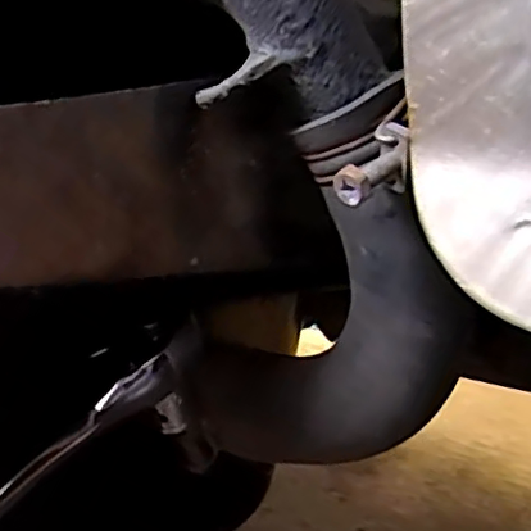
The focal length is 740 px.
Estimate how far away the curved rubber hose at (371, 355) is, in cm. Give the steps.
Edges: (410, 197), (216, 447)
Physical size ≈ 10.8 cm
Size in the image = √((410 - 216)² + (447 - 197)²) = 316 px
Depth = focal length · physical size / size in the image = 740 · 10.8 / 316 = 25.3 cm
